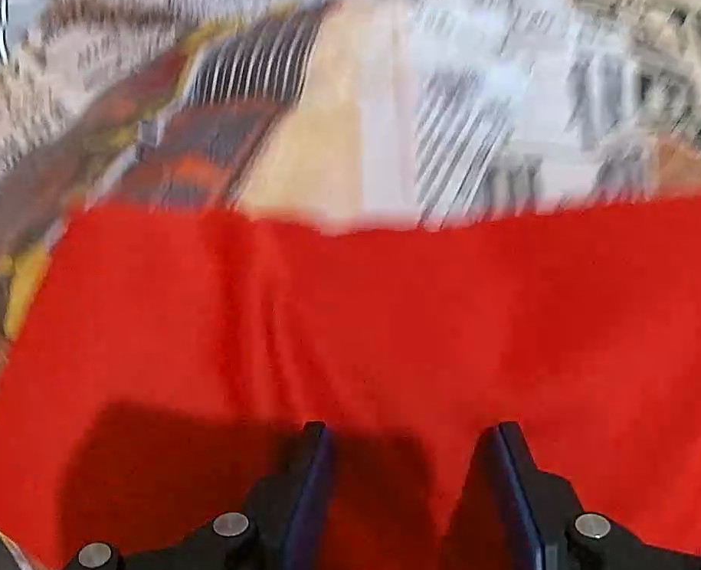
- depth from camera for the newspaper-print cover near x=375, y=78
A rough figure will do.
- 22 cm
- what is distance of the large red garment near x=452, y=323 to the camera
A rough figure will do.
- 13 cm
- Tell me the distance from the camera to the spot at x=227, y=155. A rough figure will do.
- 20 cm
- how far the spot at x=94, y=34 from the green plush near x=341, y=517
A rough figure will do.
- The camera can't see the green plush from here.
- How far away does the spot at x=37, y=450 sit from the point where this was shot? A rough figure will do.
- 11 cm
